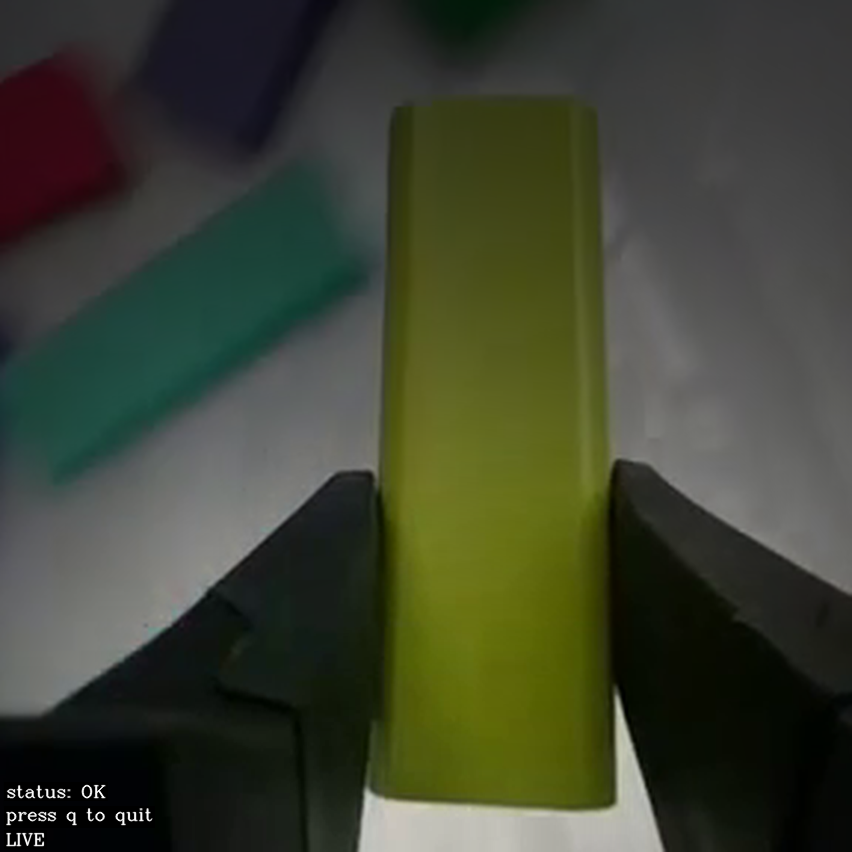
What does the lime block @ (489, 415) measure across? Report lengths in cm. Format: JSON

{"estimate_cm": 2.3}

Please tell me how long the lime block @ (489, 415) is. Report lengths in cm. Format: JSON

{"estimate_cm": 7.2}

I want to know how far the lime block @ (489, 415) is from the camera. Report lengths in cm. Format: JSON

{"estimate_cm": 9.8}

